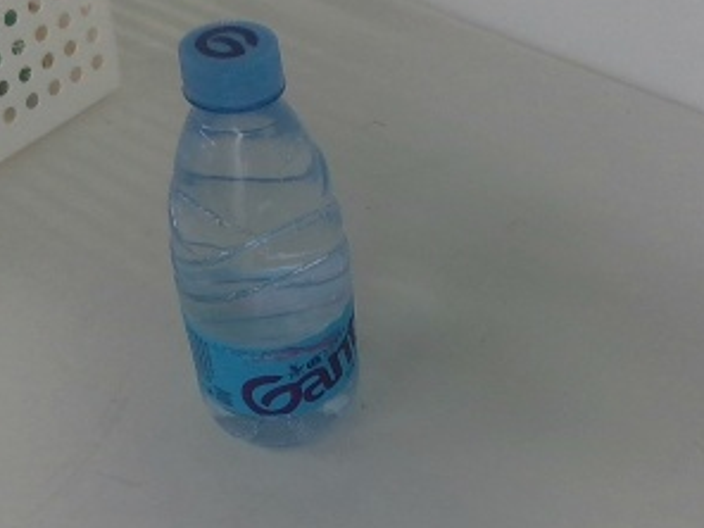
[request] Does the bottle have a width larger than 90 mm?
a. No
b. Yes
[reply] a. No
